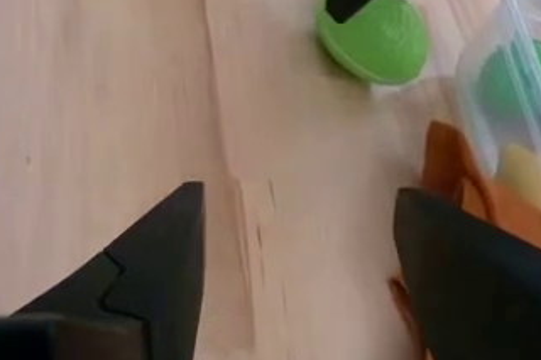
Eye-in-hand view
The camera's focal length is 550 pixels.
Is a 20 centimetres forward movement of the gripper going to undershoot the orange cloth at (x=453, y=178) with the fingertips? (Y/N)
N
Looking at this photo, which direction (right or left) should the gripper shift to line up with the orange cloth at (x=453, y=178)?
right
